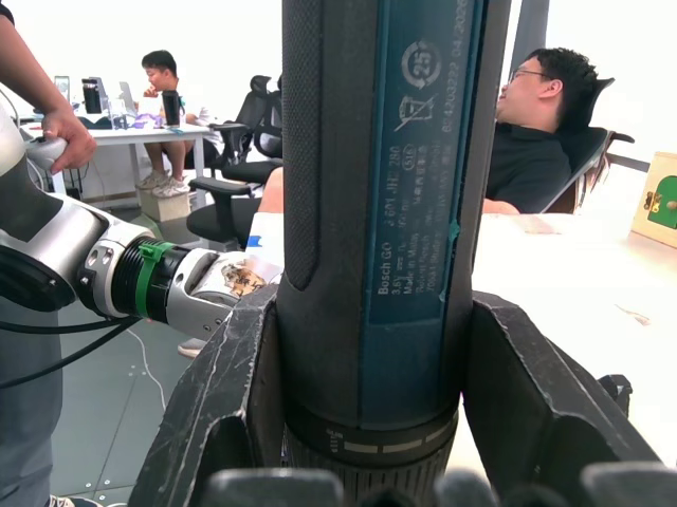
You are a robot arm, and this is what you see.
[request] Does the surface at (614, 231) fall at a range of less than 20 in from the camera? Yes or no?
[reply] No
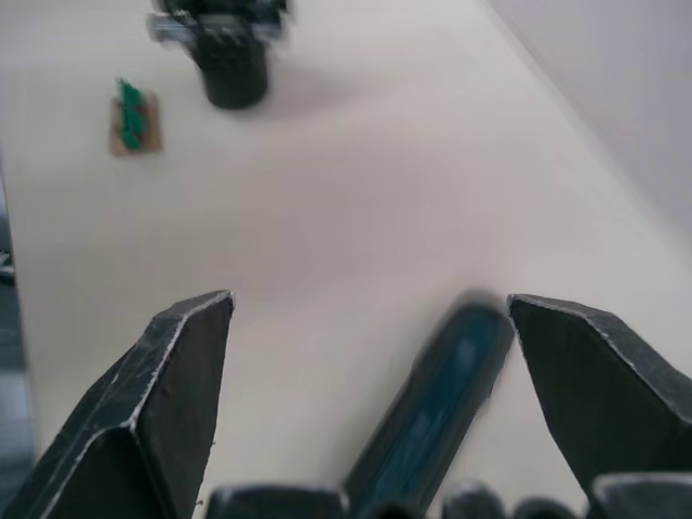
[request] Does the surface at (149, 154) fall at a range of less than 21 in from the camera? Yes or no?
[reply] Yes
